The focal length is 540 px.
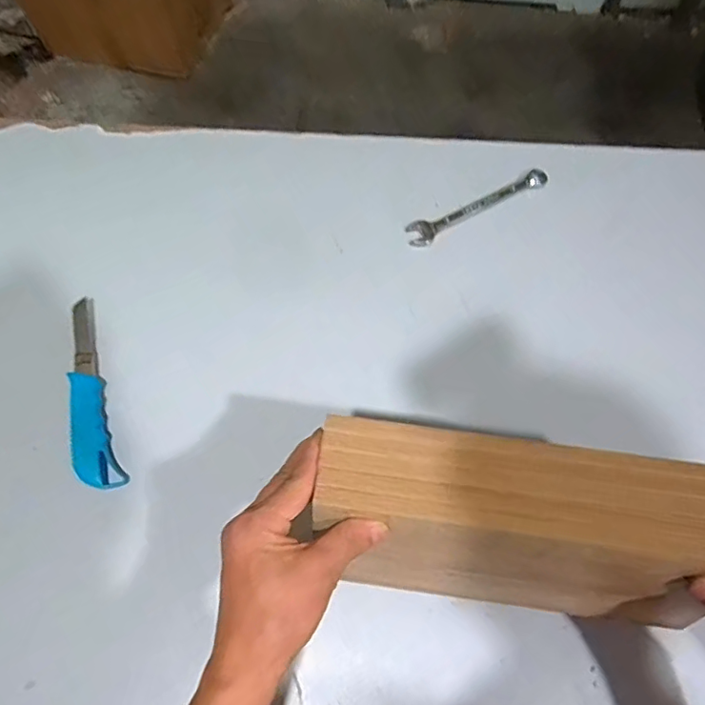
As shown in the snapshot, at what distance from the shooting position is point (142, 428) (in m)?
0.558

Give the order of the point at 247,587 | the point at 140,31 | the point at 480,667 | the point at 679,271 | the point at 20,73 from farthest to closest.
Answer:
the point at 20,73 → the point at 140,31 → the point at 679,271 → the point at 480,667 → the point at 247,587

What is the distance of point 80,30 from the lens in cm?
200.5

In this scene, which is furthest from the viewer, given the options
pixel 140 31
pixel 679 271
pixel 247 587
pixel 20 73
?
pixel 20 73

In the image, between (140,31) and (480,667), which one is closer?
(480,667)

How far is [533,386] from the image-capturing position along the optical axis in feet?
1.926

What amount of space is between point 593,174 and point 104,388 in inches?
24.65

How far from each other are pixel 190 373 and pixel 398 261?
0.880 feet

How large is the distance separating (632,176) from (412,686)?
2.046 ft

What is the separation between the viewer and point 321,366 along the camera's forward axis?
0.614 m

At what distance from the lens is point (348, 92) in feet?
7.851

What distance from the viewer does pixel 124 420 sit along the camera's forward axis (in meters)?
0.560

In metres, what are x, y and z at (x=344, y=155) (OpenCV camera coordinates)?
(-0.010, -0.245, 0.674)

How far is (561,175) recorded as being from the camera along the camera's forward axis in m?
0.672

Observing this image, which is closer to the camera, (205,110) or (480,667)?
(480,667)

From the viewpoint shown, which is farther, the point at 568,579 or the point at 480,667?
the point at 480,667

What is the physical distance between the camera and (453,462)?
0.371 metres

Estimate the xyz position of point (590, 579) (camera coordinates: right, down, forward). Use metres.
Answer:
(0.173, 0.166, 0.395)

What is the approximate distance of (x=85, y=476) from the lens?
0.523m

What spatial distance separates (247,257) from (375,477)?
0.379 m

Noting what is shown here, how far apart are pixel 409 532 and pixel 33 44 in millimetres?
2745

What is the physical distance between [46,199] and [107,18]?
1692 mm

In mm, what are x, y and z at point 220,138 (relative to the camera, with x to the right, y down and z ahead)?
(-172, -279, 708)
